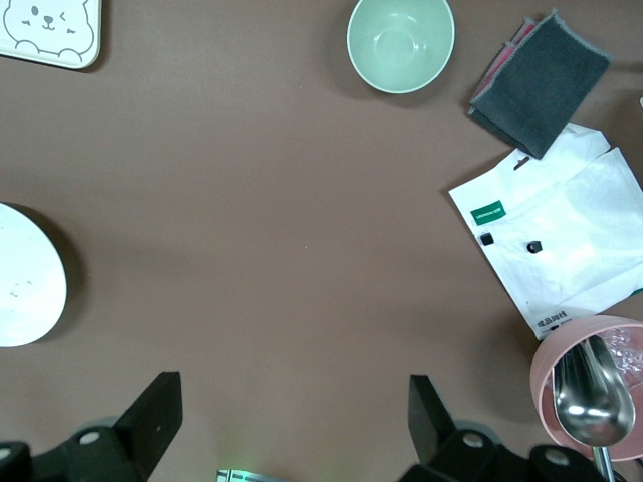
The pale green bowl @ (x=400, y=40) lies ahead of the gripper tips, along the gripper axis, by 34 cm.
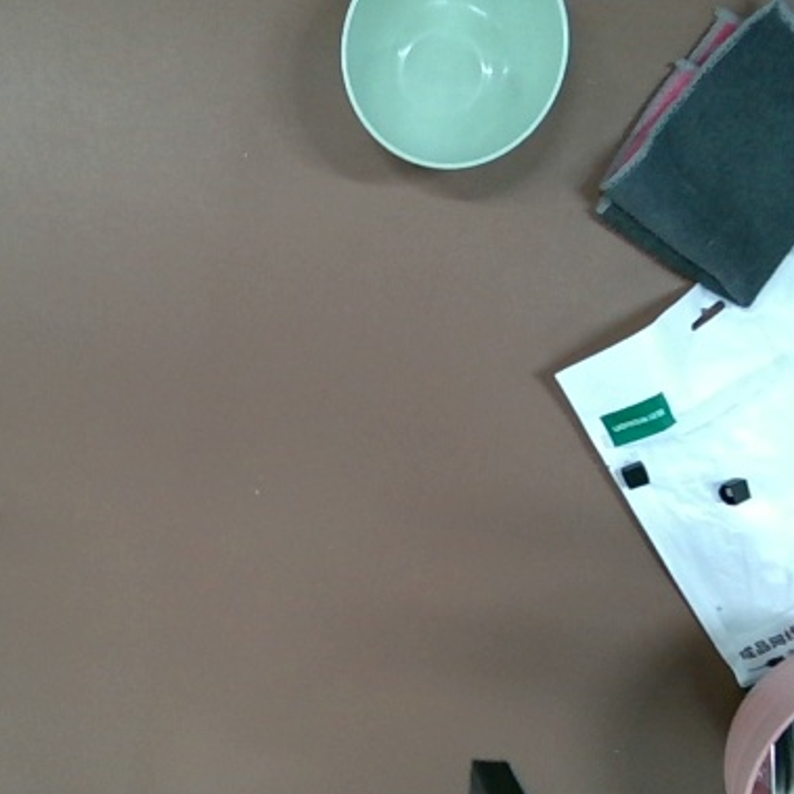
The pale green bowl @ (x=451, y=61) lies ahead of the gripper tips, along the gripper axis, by 34 cm.
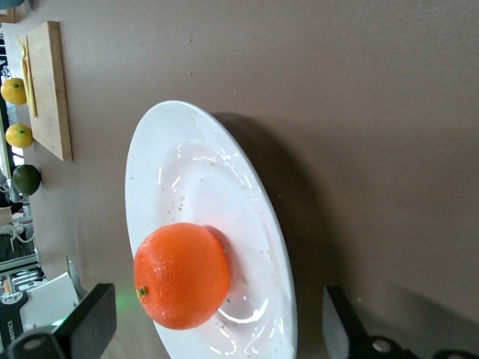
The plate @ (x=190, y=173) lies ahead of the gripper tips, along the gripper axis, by 13 cm.
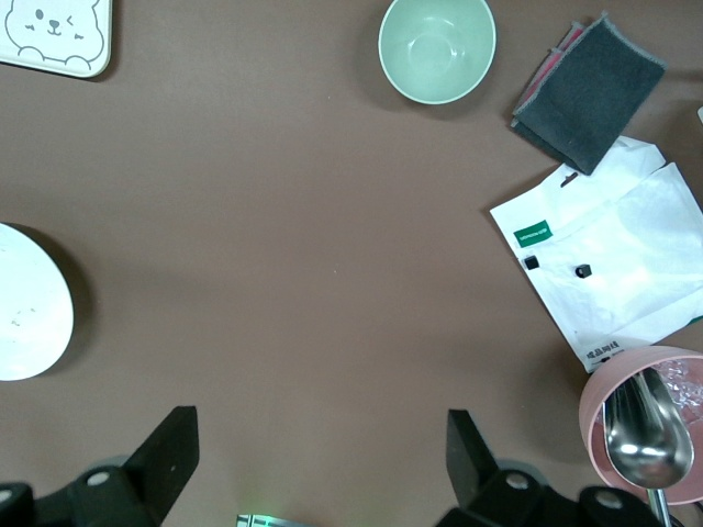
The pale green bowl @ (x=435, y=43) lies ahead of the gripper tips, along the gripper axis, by 34 cm.
